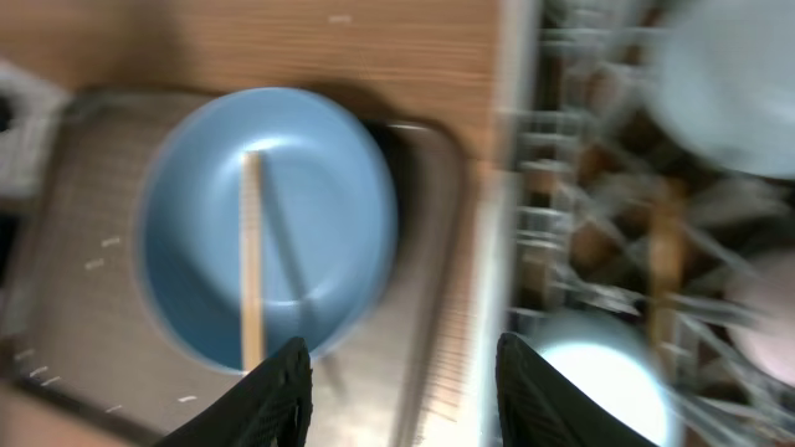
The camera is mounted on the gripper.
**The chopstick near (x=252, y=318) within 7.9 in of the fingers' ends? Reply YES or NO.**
NO

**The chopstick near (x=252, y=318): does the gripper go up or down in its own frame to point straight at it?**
down

